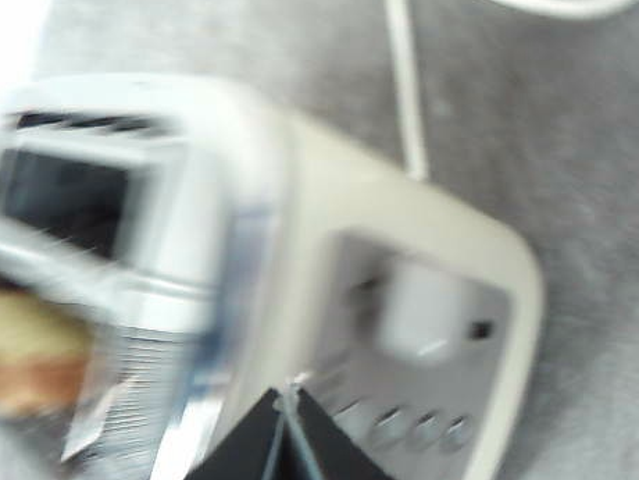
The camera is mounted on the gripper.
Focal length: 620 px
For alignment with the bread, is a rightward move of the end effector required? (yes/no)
no
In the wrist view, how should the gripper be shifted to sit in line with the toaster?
left by 13 mm, up by 20 mm
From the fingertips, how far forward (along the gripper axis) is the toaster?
40 mm
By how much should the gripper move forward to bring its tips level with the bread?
72 mm
